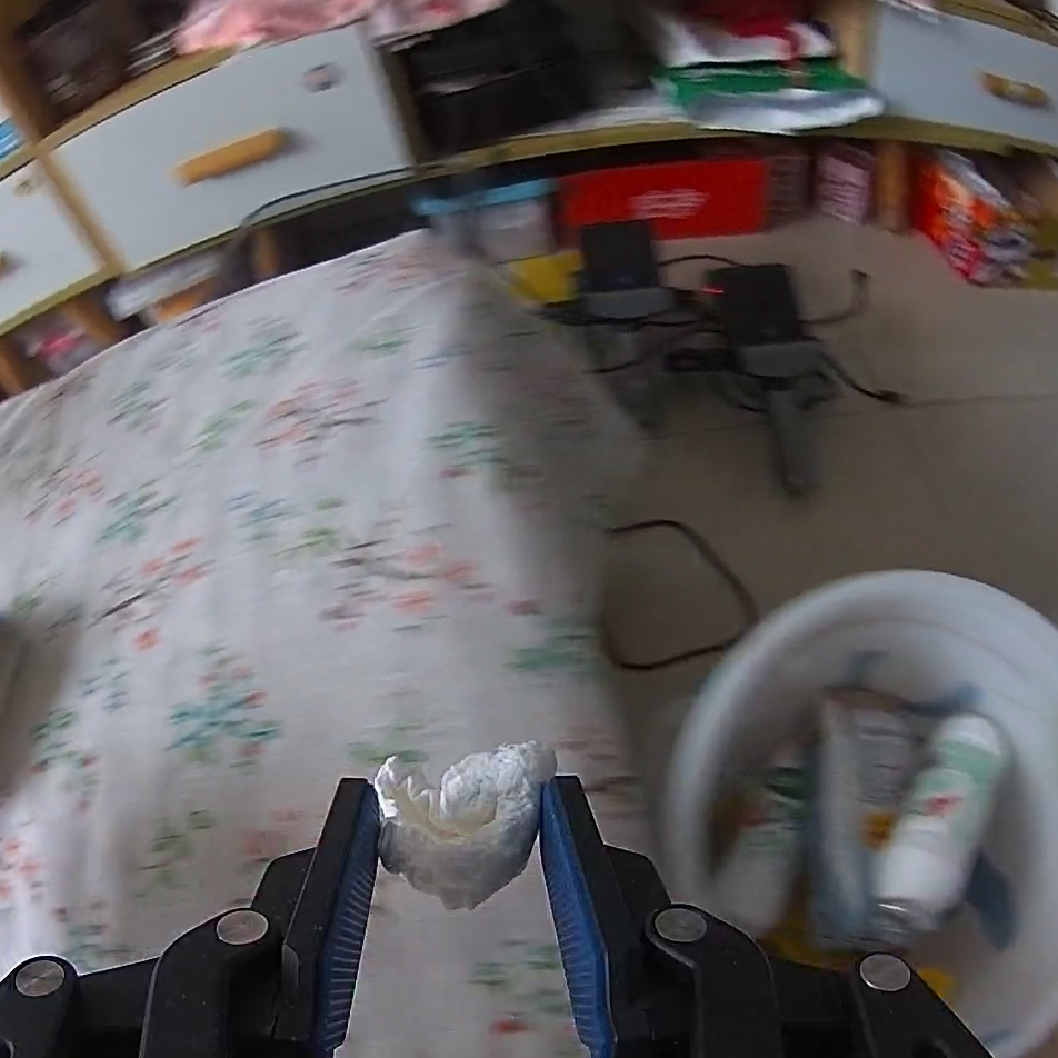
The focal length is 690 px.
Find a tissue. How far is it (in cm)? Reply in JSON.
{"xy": [459, 838], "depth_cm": 10.9}
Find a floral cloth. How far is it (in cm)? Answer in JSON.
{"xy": [292, 541], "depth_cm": 27.3}
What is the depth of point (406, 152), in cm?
60.7
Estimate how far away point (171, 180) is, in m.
0.593
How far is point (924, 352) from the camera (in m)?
0.634
